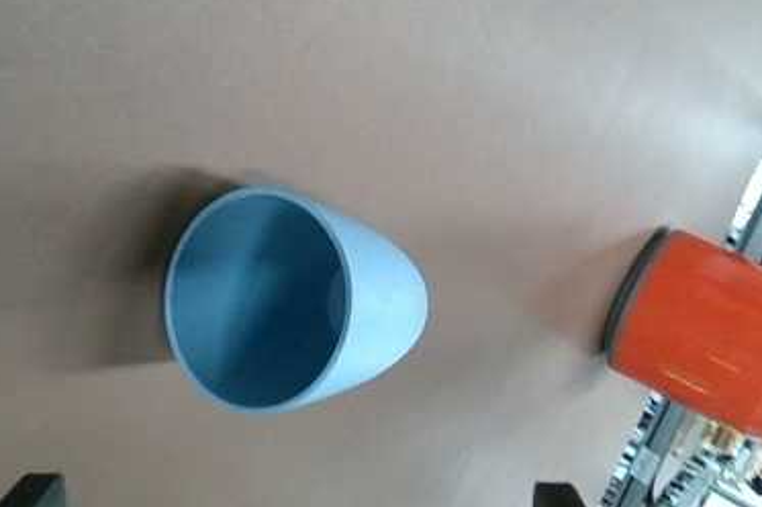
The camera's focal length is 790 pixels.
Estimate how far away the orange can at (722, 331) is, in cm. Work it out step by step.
Actual size ≈ 16.9 cm
Edge pixels: (688, 408), (753, 262)
Size in the image = √((753 − 688)² + (408 − 262)²) = 160 px
Depth = focal length × actual size / size in the image = 790 × 16.9 / 160 = 83.4 cm
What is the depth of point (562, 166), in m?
0.57
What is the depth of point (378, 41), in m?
0.34
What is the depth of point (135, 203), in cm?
26.3
